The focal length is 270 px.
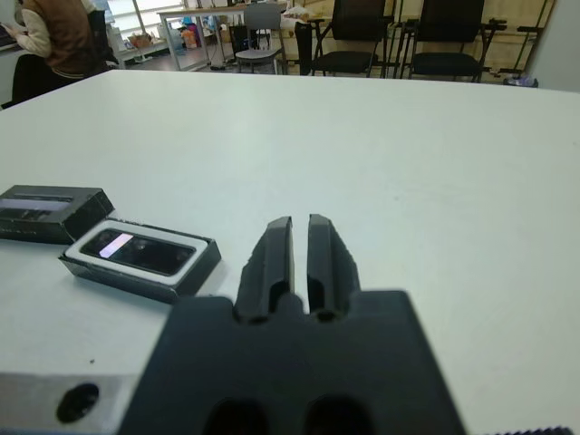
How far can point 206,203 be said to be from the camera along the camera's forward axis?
0.898 feet

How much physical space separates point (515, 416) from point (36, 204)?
384mm

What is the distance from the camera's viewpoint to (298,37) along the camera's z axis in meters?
2.09

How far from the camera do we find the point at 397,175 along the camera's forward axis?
11.61 inches

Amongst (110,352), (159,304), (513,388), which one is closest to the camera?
(513,388)

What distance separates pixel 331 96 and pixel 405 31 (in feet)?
7.00

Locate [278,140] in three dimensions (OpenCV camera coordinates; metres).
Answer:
(-0.029, -0.131, 0.380)

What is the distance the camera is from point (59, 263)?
0.22 meters

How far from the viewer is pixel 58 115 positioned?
52.4 cm

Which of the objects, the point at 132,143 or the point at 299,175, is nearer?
the point at 299,175

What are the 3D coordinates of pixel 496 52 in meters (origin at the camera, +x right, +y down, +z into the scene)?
(1.503, -1.380, 2.008)

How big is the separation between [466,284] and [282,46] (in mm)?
2850

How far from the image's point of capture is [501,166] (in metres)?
0.30

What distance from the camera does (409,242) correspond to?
8.62 inches

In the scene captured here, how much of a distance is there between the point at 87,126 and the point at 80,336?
44.5 cm

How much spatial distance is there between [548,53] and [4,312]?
9.591 ft

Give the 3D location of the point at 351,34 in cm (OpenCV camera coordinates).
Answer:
(42.3, -161.2, 217.8)

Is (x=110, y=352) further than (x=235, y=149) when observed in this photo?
No

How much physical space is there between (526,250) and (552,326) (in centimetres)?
6.7

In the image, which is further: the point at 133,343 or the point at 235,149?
the point at 235,149

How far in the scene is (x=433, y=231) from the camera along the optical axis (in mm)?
227

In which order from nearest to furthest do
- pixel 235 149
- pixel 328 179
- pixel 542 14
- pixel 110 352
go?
pixel 110 352 → pixel 328 179 → pixel 235 149 → pixel 542 14

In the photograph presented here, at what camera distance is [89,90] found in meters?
0.65
